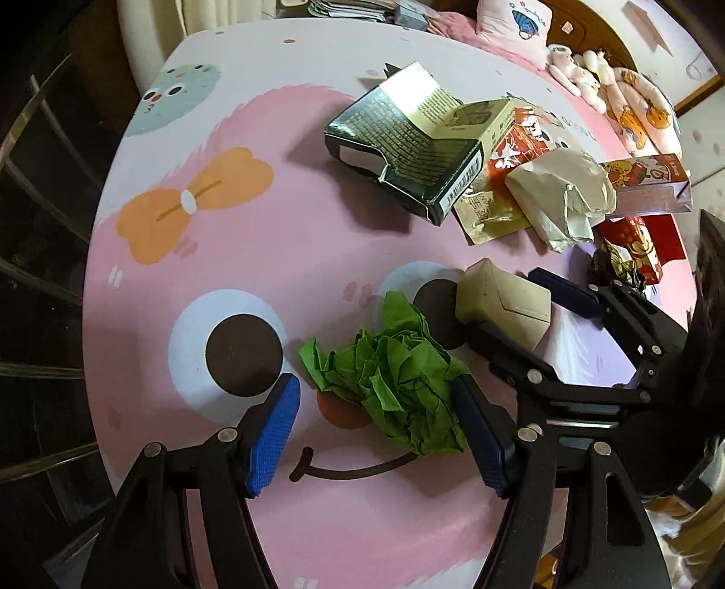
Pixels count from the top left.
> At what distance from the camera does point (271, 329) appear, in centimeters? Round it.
16 cm
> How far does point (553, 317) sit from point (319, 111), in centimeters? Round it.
28 cm
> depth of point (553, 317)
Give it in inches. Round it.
8 in
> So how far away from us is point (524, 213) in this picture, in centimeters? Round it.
22 cm
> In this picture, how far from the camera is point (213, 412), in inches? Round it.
6 in
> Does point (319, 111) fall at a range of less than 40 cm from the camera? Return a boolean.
True
